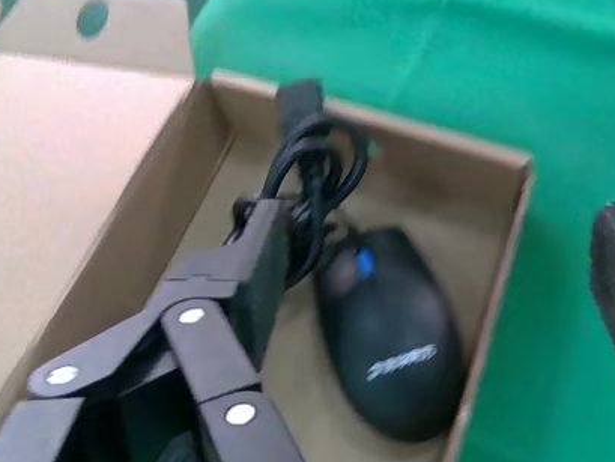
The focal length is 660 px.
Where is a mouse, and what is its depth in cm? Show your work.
Position in the image: (388, 325)
Endpoints: (356, 231), (426, 439)
Apparent span = sqrt((426 - 356)**2 + (439 - 231)**2) = 219 px
True span ~ 10.6 cm
Depth = focal length * true span / apparent span = 660 * 10.6 / 219 = 31.9 cm
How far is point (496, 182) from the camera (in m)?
0.33
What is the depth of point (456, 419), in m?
0.29
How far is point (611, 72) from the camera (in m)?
0.40
